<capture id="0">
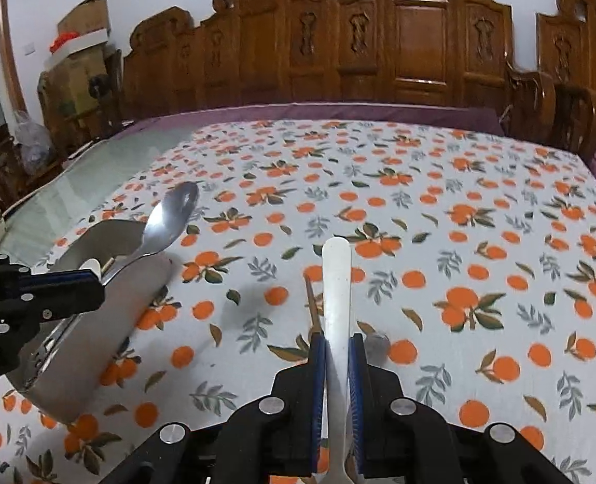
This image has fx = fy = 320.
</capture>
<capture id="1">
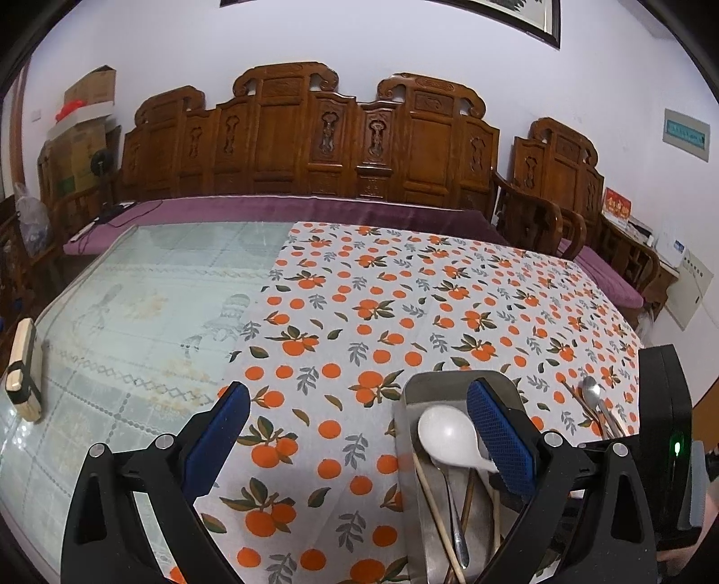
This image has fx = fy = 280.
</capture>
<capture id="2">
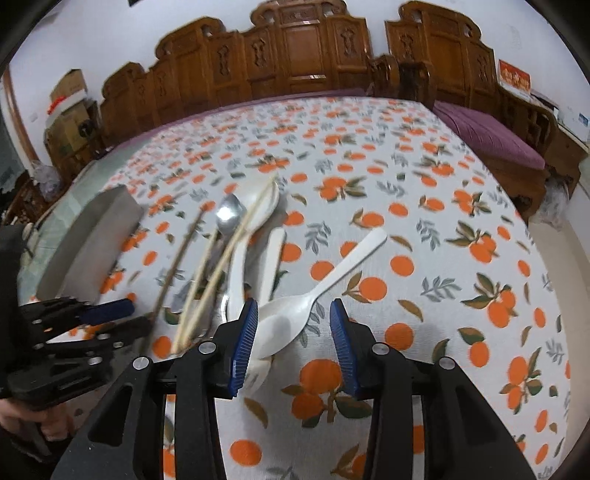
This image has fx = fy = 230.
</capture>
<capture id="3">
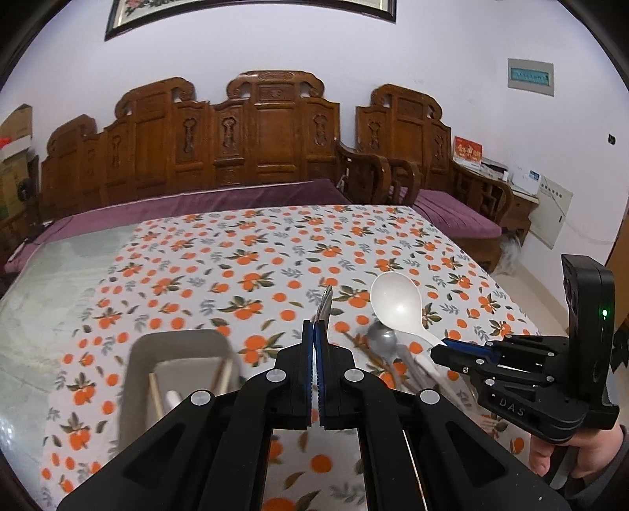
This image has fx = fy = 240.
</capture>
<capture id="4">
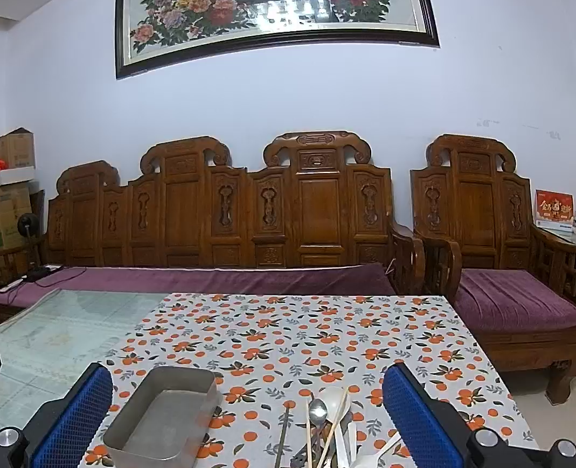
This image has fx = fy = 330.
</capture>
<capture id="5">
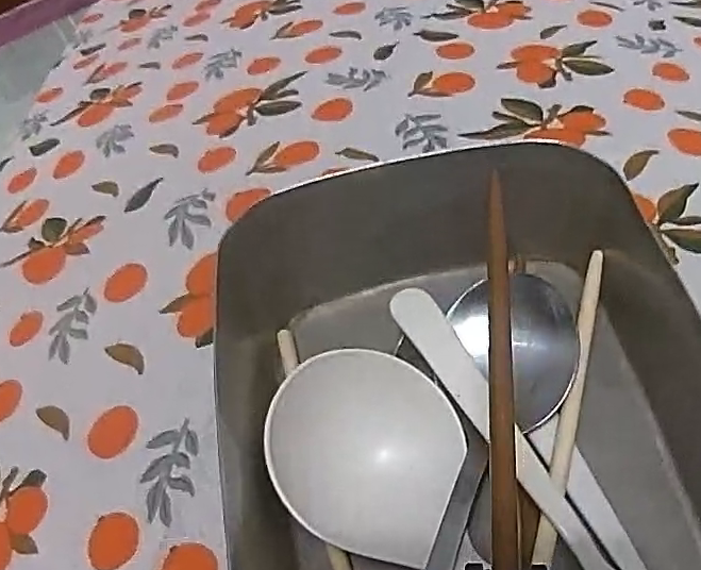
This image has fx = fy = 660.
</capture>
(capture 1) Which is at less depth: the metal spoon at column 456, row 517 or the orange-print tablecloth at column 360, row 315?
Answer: It looks like the metal spoon is nearer.
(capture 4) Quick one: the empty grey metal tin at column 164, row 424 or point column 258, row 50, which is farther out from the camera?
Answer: It's point column 258, row 50.
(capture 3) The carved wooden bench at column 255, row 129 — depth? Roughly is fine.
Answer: Around 109 cm.
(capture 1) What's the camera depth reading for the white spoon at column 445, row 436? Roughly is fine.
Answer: Maybe 22 cm.
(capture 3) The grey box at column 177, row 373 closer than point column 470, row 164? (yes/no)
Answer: yes
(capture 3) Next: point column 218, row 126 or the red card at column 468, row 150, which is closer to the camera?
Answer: Point column 218, row 126 is nearer.
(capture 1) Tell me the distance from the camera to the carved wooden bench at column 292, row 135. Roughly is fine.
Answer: Depth: 107 cm.
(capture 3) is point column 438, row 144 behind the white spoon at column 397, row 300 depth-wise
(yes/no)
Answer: yes
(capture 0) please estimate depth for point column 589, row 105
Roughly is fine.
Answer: It's 43 cm away.
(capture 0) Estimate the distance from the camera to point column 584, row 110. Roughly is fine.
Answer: I'd say 46 cm.
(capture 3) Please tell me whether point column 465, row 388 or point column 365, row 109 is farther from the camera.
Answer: point column 365, row 109
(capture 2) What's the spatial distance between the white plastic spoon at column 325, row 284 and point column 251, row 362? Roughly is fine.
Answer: Straight line: 8 cm.
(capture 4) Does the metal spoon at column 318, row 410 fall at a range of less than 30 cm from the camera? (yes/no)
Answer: no
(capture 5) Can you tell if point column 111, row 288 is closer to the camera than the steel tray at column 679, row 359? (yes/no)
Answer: no
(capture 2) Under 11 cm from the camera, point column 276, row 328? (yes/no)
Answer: no
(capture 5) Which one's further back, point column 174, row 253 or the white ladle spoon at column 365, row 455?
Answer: Farther: point column 174, row 253
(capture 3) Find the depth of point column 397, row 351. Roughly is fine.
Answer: 29 cm.
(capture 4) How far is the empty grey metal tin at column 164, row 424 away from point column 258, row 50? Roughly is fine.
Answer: It comes to 169 cm.
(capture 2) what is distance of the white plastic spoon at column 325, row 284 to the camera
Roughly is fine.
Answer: Its depth is about 17 cm.
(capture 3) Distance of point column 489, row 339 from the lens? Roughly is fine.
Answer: Maybe 31 cm.
